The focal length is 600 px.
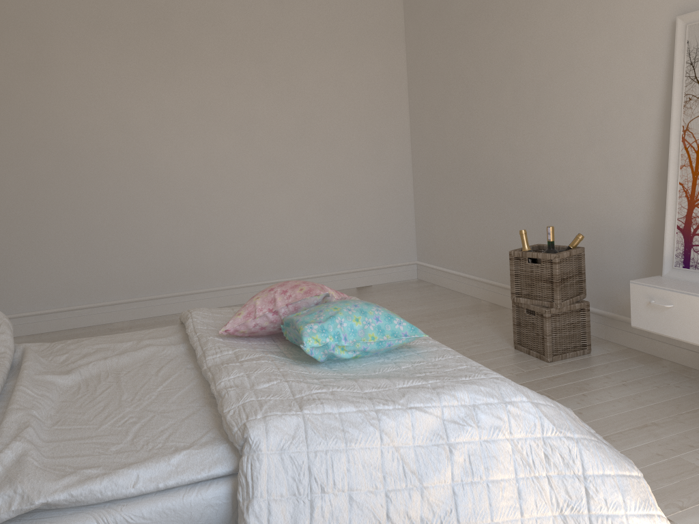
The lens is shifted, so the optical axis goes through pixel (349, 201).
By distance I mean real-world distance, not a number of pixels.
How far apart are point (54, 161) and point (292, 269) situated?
190 cm

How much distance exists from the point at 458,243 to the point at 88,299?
2.73 meters

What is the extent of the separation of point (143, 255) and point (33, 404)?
3036 millimetres

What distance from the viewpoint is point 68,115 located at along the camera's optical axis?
4.18 m

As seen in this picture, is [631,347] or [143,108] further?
[143,108]

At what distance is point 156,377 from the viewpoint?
1.68 m

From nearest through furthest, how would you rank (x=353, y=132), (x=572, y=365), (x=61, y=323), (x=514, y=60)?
(x=572, y=365)
(x=514, y=60)
(x=61, y=323)
(x=353, y=132)

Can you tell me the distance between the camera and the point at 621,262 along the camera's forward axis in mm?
3139

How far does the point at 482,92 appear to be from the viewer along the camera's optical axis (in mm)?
4150

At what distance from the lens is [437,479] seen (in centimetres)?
126

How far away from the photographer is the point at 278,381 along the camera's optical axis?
1.40 m

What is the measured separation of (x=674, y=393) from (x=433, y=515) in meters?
1.75

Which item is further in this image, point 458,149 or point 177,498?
point 458,149

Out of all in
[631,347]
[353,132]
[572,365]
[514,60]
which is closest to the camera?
[572,365]

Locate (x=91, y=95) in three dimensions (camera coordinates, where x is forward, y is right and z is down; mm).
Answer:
(4224, -1812, -745)

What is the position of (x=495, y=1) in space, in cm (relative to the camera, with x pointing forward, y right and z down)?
(394, 96, -131)

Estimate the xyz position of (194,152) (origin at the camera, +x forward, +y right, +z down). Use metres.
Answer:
(4.50, -1.16, -0.37)

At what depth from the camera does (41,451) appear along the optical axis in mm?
1247

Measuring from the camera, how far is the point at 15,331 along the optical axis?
409 centimetres

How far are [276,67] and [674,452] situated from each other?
3.68 metres

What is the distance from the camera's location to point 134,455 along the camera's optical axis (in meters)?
1.22

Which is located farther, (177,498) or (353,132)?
(353,132)

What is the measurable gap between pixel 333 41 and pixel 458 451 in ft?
13.2
